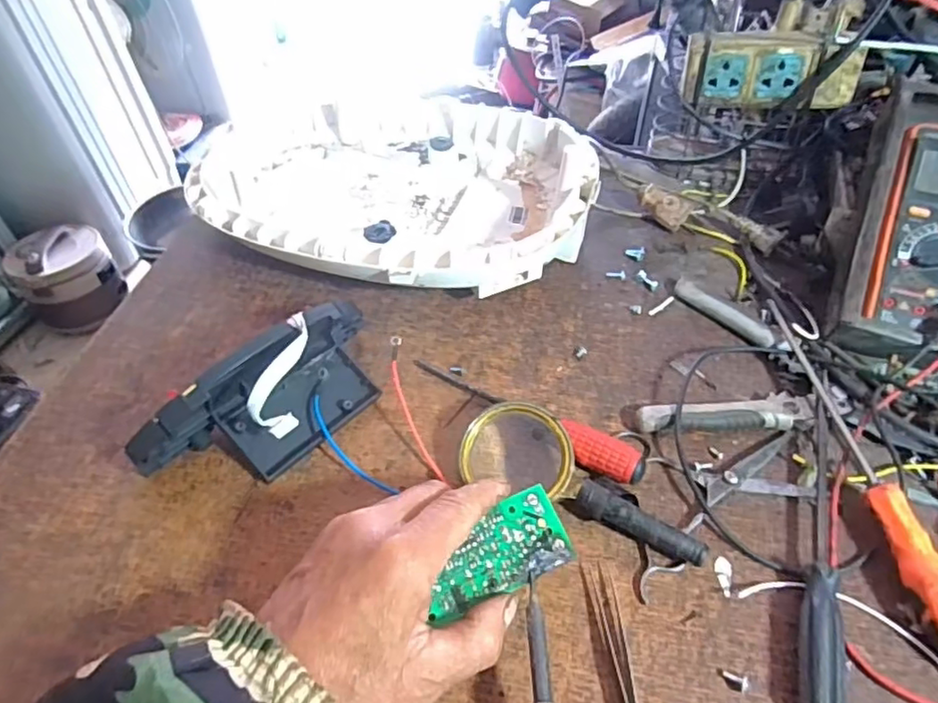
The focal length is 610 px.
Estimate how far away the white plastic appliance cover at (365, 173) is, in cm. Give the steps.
Edge pixels: (194, 165), (587, 225)
Physical size across the line of sight ≈ 36.1 cm
Size in pixels = √((587 − 194)² + (225 − 165)²) = 398 px
Depth = focal length × physical size / size in pixels = 610 × 36.1 / 398 = 55.3 cm
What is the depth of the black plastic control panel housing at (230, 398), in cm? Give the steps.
Edge pixels: (141, 474), (362, 317)
Physical size across the line of sight ≈ 17.0 cm
Size in pixels = √((362 − 141)² + (474 − 317)²) = 271 px
Depth = focal length × physical size / size in pixels = 610 × 17.0 / 271 = 38.3 cm
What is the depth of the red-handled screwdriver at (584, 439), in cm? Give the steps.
Edge pixels: (415, 363), (648, 452)
Physical size across the line of sight ≈ 16.4 cm
Size in pixels = √((648 − 415)² + (452 − 363)²) = 249 px
Depth = focal length × physical size / size in pixels = 610 × 16.4 / 249 = 40.2 cm
